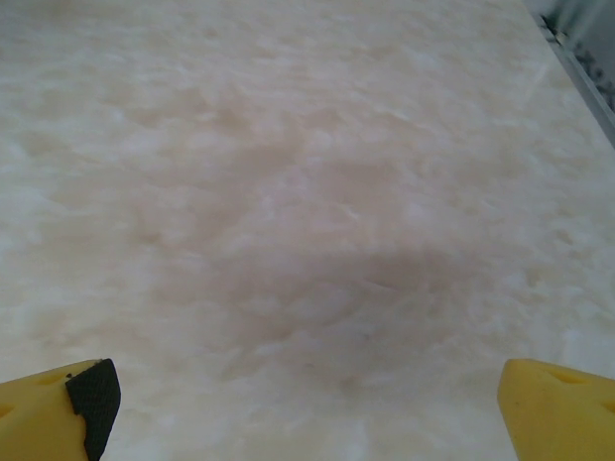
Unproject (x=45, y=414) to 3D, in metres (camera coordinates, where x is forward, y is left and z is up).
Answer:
(0.069, 0.047, -0.033)

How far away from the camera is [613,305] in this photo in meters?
0.259

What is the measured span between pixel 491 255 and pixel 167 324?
0.745 ft

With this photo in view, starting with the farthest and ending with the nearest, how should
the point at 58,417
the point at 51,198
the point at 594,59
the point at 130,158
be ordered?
the point at 594,59
the point at 130,158
the point at 51,198
the point at 58,417

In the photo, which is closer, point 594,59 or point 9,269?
point 9,269

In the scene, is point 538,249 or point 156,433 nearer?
point 156,433

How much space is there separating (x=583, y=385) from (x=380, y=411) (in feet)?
0.538

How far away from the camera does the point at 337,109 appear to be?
35.9cm

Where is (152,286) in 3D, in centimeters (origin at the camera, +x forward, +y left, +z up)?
(26.0, 10.4, -3.7)

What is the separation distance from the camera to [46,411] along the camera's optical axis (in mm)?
69

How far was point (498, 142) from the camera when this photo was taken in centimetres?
34.1

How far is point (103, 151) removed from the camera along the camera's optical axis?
0.326 m

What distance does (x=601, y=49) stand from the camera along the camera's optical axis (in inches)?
17.40

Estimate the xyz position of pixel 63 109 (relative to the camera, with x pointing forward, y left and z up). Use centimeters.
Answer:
(35.3, 22.2, 11.0)

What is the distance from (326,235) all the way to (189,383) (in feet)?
0.436

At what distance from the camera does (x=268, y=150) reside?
330 mm

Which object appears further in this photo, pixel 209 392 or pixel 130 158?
pixel 130 158

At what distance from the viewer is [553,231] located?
0.954 ft

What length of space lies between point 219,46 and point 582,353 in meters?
0.414

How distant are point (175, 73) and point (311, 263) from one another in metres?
0.248

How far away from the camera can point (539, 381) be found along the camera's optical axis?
0.079 meters

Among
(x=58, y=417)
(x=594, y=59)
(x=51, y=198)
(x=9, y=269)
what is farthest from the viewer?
(x=594, y=59)

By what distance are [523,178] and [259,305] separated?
23.6 cm
